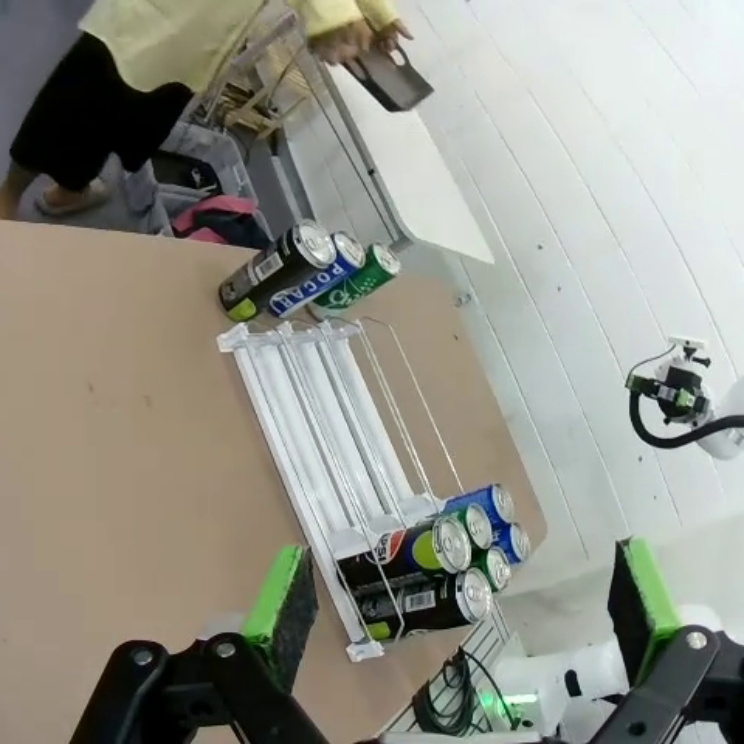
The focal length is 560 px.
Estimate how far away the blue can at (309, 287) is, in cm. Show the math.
True size ≈ 13.2 cm
Edge pixels: (280, 317), (357, 240)
Size in the image = √((357 − 280)² + (317 − 240)²) = 109 px
Distance from the camera = focal length × true size / size in the image = 560 × 13.2 / 109 = 67.8 cm
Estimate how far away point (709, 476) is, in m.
1.775
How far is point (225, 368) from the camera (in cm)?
57.7
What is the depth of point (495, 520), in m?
0.633
